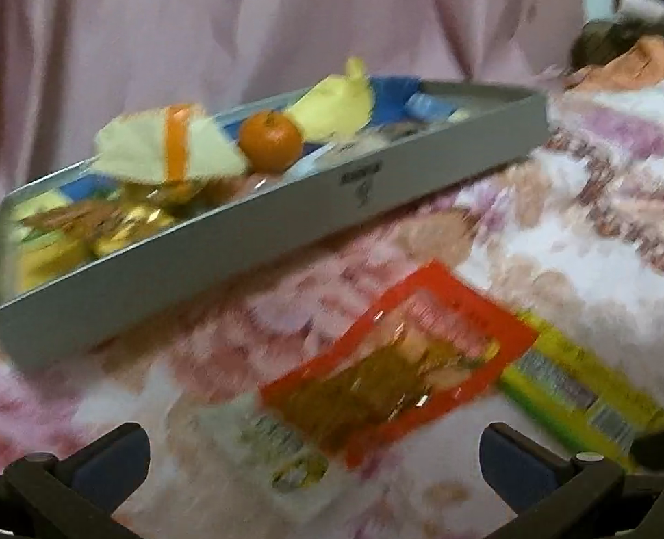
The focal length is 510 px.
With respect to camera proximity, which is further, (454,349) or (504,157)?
(504,157)

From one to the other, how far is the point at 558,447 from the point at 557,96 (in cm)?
37.1

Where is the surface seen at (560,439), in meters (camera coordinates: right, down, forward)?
(0.105, 0.076, 0.208)

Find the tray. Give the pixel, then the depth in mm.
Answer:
[296, 217], 229 mm

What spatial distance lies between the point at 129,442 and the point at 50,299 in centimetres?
9.3

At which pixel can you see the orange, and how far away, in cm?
(268, 141), 26.0 cm

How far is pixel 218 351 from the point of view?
9.77 inches

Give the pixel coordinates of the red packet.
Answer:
(398, 360)

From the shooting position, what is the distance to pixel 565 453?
0.204m

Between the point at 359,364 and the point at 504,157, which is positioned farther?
the point at 504,157

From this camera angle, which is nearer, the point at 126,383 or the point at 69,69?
the point at 126,383

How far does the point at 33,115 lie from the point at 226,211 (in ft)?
0.872

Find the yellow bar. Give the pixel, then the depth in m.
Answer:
(583, 388), 0.221 m

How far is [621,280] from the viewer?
0.981 feet

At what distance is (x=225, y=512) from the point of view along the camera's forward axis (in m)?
0.198

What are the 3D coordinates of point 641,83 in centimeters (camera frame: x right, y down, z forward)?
(46.1, -28.5, 62.5)

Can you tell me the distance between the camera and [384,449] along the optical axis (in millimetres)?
221

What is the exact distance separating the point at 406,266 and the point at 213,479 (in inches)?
6.10

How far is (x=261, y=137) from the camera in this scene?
259mm

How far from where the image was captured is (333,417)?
22.7 cm

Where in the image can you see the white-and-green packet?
(282,442)

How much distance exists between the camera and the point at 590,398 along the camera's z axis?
0.216 metres
